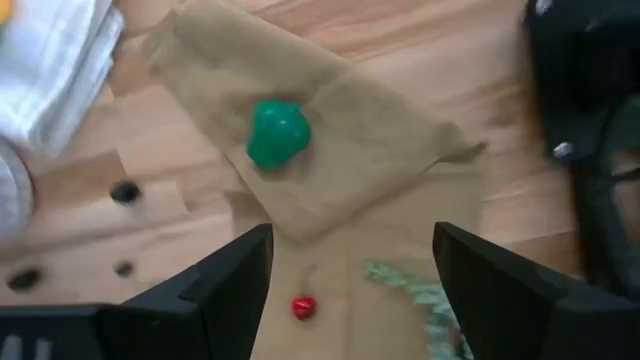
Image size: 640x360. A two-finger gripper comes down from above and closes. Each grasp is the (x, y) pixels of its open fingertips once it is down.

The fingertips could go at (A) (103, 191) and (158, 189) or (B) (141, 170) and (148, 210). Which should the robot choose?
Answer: A

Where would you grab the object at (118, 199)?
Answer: [[127, 170], [133, 209]]

